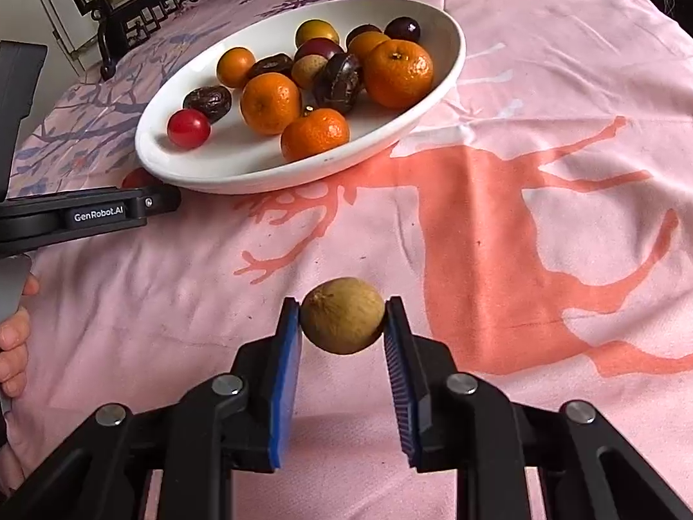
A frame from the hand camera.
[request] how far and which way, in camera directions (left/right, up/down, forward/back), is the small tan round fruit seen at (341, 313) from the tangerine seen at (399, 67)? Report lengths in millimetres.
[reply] Left 33 mm, down 113 mm and back 116 mm
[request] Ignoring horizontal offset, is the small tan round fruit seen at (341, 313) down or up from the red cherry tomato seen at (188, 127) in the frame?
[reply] Down
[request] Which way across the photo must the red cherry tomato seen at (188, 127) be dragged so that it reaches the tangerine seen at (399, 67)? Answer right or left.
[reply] Right
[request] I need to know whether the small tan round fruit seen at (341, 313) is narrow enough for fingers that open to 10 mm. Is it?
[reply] No
